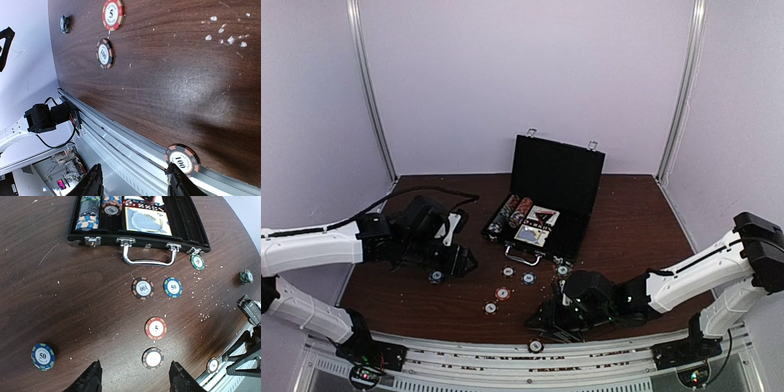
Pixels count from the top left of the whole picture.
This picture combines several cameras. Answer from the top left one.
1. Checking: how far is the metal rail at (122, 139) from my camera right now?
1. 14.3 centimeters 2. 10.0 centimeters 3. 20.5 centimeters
3
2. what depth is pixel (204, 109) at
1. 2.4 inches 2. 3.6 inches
2
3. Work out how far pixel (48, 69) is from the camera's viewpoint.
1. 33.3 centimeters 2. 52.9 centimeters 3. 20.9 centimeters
2
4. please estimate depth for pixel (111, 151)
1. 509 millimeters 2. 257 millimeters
2
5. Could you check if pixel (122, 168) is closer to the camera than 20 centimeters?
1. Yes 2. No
2
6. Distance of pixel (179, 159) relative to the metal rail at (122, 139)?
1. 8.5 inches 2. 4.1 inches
2
